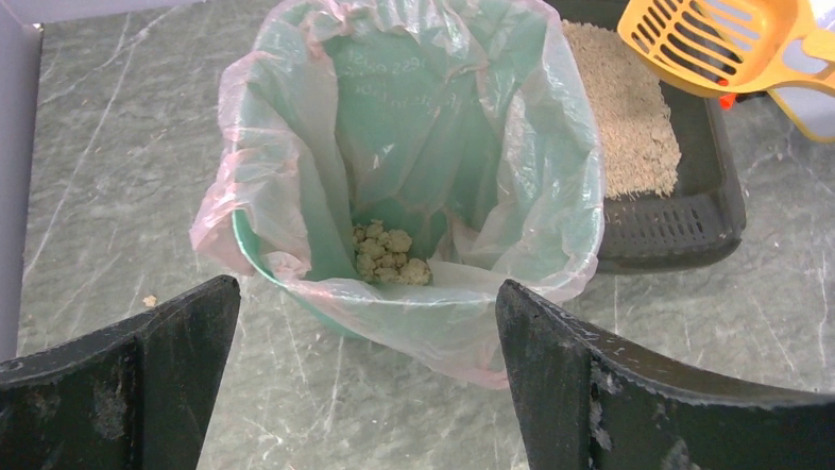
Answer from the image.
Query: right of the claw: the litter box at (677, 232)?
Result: Yes.
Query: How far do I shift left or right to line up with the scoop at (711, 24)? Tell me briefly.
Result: From here, 24.5 cm right.
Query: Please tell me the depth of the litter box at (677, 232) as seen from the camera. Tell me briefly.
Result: The camera is 44.6 cm from the litter box at (677, 232).
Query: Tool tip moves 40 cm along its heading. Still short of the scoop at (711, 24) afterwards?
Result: No.
